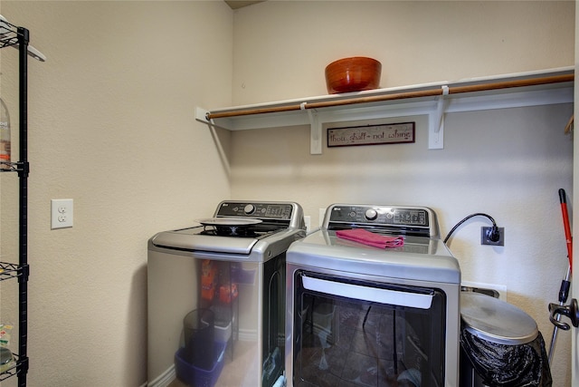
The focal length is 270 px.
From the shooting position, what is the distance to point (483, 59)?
4.77 feet

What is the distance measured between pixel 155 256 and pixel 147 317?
0.38 m

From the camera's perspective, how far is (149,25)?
1.36 meters

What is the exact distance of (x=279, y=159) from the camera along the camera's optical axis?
1.92 meters

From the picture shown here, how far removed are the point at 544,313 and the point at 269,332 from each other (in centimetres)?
138

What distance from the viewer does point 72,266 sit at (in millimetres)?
1043

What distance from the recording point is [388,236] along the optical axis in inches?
47.5

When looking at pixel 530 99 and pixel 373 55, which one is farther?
pixel 373 55

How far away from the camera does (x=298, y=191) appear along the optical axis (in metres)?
1.86

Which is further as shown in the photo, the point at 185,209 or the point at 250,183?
the point at 250,183

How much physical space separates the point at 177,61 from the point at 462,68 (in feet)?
5.32

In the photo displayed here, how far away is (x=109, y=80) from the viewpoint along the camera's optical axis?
1169 millimetres

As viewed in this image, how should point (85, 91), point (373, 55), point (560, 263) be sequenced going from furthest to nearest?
1. point (373, 55)
2. point (560, 263)
3. point (85, 91)

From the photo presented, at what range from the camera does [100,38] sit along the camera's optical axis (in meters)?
1.13

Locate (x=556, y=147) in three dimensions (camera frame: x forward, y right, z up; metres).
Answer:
(1.32, 1.33, 0.23)

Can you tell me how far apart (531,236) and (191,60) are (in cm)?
213

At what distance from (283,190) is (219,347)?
1.07 m

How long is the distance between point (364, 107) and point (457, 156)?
1.94ft

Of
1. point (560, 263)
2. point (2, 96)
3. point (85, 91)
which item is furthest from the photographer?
point (560, 263)

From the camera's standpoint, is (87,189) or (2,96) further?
(87,189)

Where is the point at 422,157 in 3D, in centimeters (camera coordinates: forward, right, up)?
(156, 78, 21)

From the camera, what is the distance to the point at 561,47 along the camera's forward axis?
1.33 meters

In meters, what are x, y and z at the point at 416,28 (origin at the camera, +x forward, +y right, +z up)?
(1.58, 0.76, 0.98)
